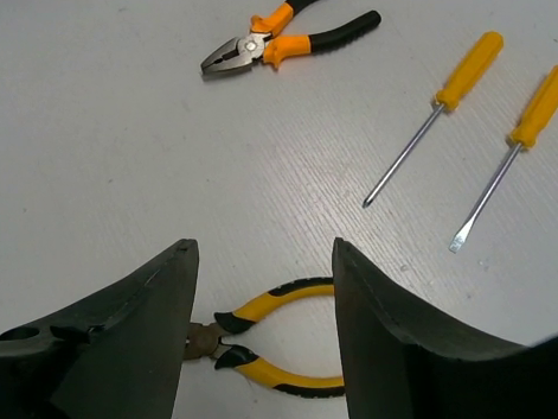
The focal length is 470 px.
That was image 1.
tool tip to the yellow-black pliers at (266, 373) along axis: 1.9 centimeters.
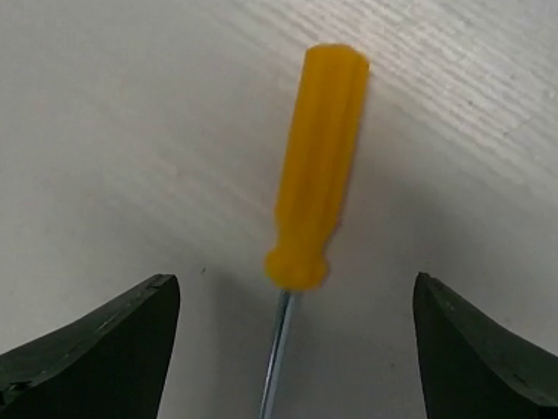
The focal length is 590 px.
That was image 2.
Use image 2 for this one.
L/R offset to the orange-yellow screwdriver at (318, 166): 0.6 centimeters to the right.
